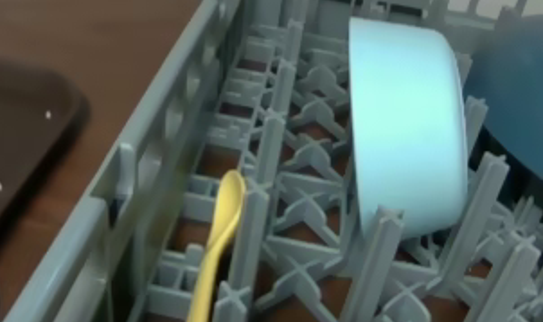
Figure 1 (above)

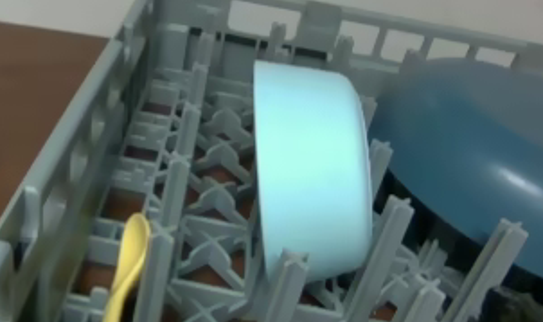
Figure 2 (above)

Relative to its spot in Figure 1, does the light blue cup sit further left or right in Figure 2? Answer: left
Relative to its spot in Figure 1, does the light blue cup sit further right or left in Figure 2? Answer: left
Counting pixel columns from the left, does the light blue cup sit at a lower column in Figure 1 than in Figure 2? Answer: no
